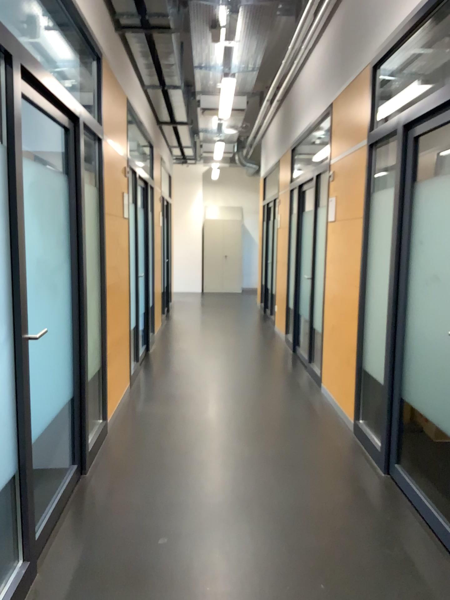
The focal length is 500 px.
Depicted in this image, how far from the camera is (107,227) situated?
140 inches

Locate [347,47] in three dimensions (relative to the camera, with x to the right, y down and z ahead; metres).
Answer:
(0.96, -1.99, 3.97)

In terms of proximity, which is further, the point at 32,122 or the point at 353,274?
the point at 353,274

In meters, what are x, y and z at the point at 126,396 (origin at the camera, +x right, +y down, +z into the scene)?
(-0.87, 0.85, 4.38)

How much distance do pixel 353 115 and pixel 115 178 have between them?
184 centimetres

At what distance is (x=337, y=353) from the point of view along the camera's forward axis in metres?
4.11

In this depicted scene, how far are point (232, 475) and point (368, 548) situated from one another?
0.92m

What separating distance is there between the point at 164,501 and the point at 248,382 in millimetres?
2305

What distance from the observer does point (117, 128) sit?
4117 mm

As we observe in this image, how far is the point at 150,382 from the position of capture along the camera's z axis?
4.82 m

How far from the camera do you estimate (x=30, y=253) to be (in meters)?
2.12

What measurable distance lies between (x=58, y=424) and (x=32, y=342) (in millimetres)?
978

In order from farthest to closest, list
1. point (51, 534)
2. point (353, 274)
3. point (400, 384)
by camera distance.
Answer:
point (353, 274)
point (400, 384)
point (51, 534)

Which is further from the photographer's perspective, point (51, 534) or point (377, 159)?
point (377, 159)

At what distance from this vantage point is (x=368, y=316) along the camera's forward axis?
346 centimetres

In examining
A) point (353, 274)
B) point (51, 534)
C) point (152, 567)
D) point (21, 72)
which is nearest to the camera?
point (21, 72)

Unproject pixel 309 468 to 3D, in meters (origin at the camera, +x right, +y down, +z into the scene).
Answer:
(0.52, 1.05, 3.10)

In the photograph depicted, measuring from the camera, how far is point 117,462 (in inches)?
124

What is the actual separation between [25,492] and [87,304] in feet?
4.96

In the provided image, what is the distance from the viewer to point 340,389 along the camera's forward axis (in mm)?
4043

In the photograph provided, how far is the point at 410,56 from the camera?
3.77 metres

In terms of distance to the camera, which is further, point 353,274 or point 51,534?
point 353,274

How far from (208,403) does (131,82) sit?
2.88m
